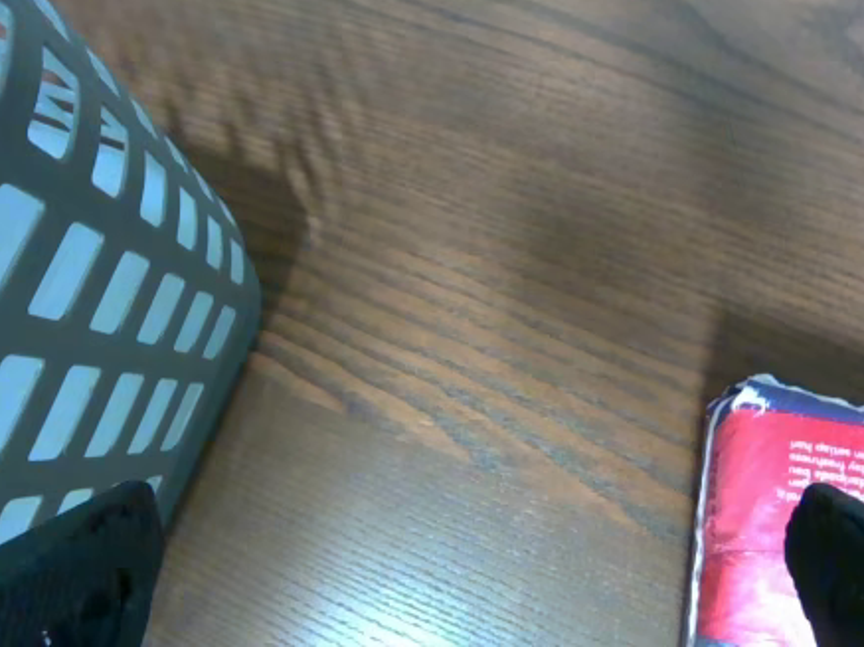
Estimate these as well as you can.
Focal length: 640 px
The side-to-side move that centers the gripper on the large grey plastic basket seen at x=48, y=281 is 9.9cm left.
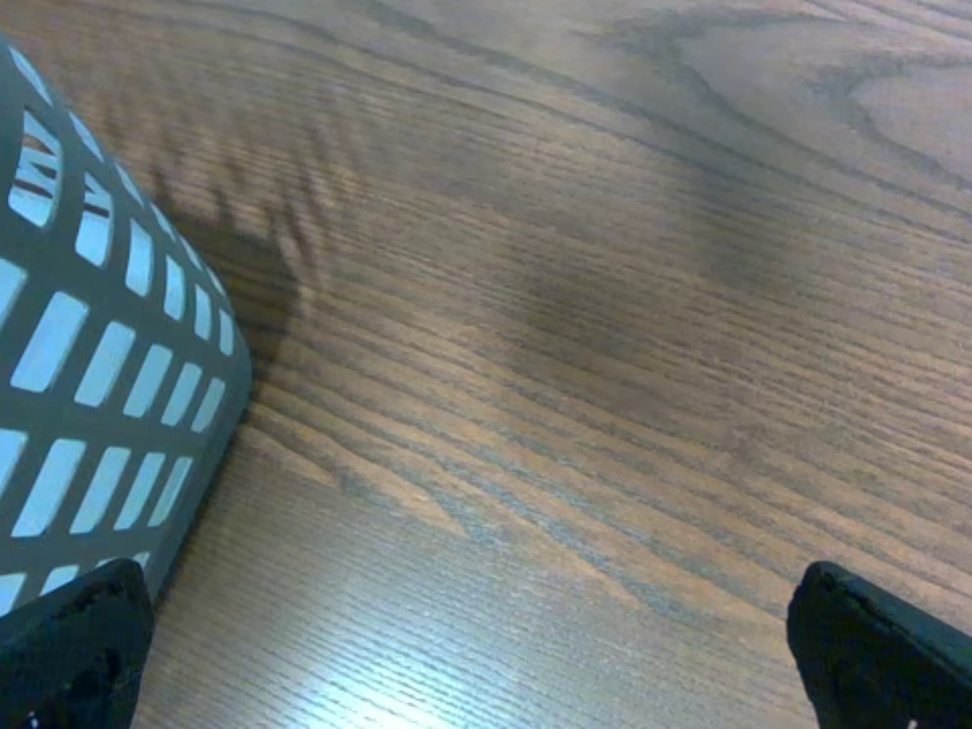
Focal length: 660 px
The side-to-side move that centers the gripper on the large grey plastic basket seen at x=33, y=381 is 10.1cm left.
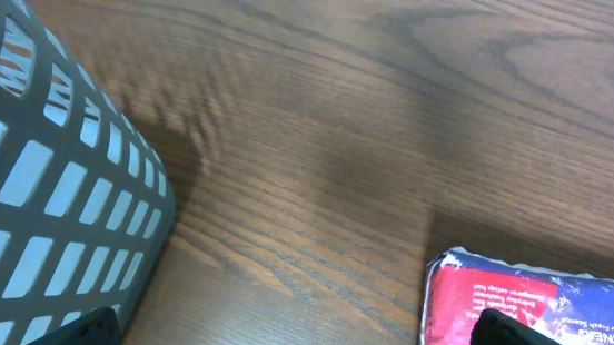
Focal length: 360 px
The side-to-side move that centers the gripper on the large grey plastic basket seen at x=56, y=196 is 10.0cm left.
